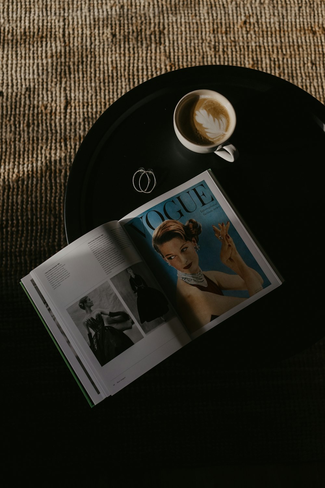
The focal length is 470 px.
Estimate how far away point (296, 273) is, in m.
0.72
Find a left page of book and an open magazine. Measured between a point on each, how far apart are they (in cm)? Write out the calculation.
Left page of book: pixel (109, 307), depth: about 67.5 cm
Open magazine: pixel (148, 285), depth: about 68.7 cm
Offset across the image: about 6.3 cm
Depth offset = 68.7 - 67.5 = 1.2 cm
Straight-line distance = sqrt(offset across the image^2 + depth offset^2) = sqrt(6.3^2 + 1.2^2) = 6.4 cm
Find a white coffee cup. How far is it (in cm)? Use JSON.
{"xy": [206, 123], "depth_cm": 72.3}
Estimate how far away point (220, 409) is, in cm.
91.5
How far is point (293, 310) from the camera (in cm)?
71.6
